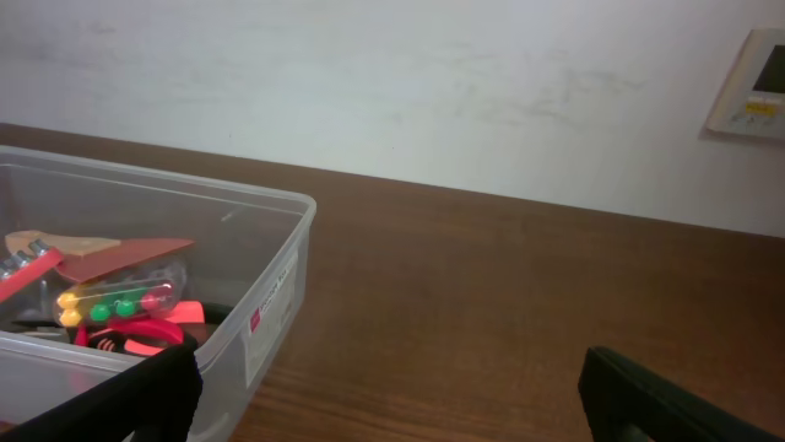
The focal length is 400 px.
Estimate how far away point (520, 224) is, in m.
0.541
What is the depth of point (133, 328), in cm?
29.1
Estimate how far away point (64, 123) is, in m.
0.679
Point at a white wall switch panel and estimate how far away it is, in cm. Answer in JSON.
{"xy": [750, 84], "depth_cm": 48.7}
